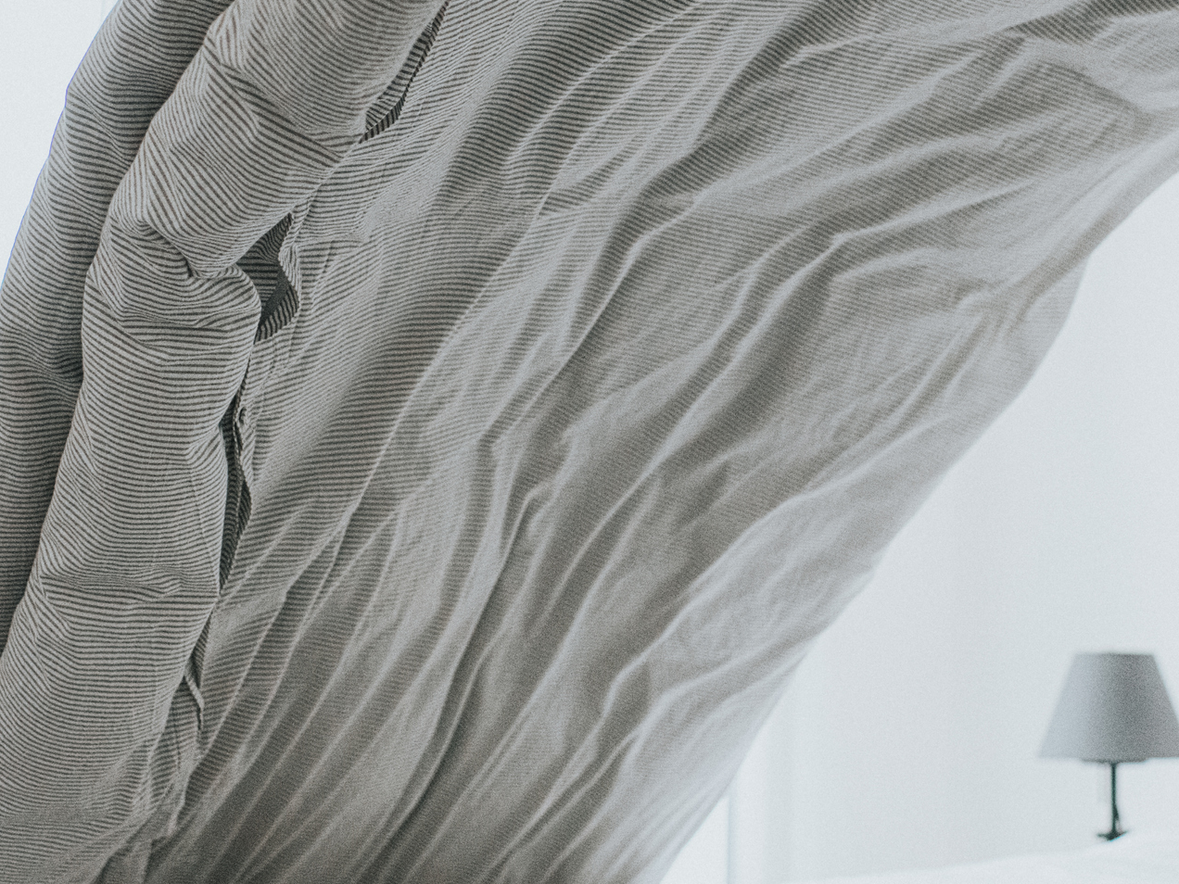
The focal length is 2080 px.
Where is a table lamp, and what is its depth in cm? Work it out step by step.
Pixel: (1114, 716)
Opposite edges: (1106, 653), (1123, 832)
Apparent span = √((1123 - 1106)² + (832 - 653)²) = 180 px
Real span ≈ 22.5 cm
Depth = focal length · real span / apparent span = 2080 · 22.5 / 180 = 260.0 cm
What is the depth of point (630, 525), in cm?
143.5
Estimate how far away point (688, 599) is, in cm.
147.3
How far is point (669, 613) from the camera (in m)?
1.473
